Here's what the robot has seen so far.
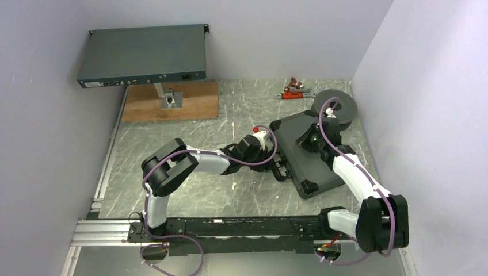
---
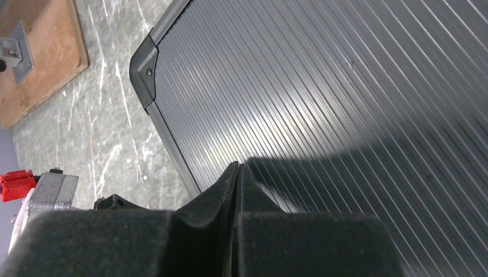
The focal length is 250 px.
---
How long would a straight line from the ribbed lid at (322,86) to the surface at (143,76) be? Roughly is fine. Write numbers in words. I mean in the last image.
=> Five inches.
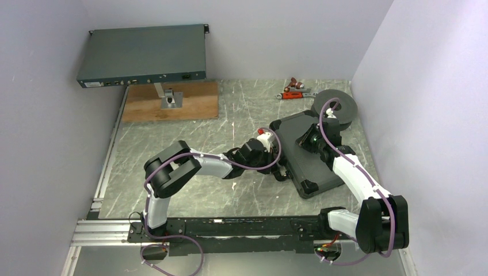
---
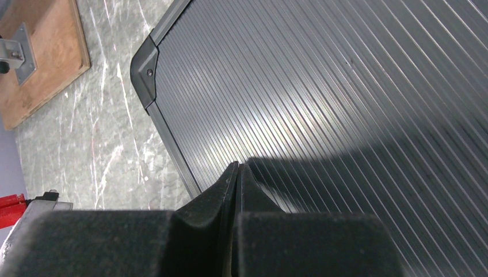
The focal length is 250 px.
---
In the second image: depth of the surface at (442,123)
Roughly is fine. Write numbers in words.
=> Four inches.
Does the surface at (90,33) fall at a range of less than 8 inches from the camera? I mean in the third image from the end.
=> No.
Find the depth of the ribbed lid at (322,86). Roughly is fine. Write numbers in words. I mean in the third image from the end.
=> Five inches.
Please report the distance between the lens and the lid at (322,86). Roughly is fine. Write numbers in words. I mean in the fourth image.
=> Five inches.
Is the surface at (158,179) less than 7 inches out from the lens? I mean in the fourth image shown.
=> No.
